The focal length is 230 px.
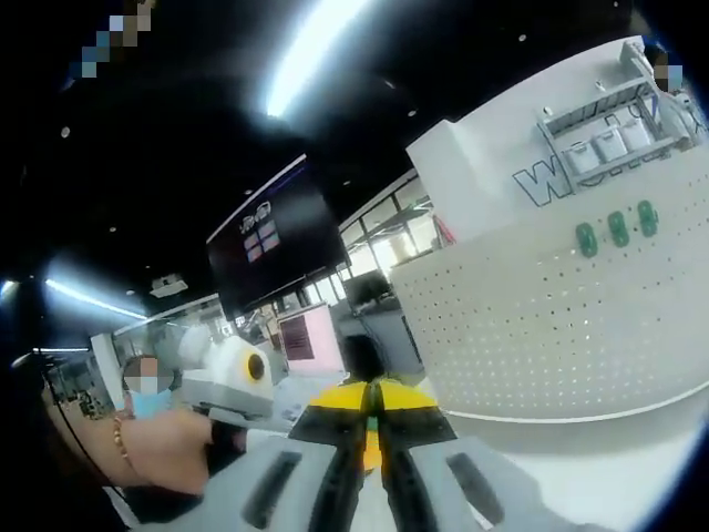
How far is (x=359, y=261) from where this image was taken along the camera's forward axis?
17.856ft

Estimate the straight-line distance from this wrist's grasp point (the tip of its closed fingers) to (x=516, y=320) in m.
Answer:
0.275

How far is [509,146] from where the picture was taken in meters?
2.060

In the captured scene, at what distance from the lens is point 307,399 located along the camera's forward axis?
58.9 centimetres

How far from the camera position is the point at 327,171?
10.017ft

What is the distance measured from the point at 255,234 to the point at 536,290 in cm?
74.2

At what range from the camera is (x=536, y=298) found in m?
0.270

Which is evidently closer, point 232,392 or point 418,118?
point 232,392

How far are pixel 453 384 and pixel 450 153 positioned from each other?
2.732 m

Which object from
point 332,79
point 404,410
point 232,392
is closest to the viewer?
point 404,410

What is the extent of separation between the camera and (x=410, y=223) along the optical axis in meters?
4.115

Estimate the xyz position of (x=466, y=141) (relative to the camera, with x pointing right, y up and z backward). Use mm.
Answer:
(1180, 1596, -2364)

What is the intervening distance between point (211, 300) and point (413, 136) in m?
5.716

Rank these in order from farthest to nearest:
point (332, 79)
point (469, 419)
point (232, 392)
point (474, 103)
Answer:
point (474, 103), point (332, 79), point (469, 419), point (232, 392)

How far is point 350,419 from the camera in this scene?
6.9 centimetres

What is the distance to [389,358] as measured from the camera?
265.5 centimetres

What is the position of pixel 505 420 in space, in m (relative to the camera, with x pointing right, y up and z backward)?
(0.272, -0.297, -0.342)

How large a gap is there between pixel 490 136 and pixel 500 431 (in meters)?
2.917

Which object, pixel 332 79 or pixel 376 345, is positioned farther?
pixel 376 345

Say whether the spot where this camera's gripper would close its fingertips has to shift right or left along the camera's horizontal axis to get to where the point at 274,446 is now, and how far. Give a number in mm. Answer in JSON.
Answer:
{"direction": "left", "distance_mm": 38}

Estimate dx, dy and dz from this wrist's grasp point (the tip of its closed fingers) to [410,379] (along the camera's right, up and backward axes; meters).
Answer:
(0.456, -1.186, -2.363)

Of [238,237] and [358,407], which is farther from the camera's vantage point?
[238,237]

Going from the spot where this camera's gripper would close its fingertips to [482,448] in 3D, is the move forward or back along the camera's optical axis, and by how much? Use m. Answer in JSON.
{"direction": "back", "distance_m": 0.081}

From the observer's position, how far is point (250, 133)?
1862 mm

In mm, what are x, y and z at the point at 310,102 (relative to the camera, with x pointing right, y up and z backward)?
(-573, 1642, -1782)

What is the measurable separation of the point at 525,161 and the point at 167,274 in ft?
21.077

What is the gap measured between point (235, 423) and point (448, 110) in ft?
10.544
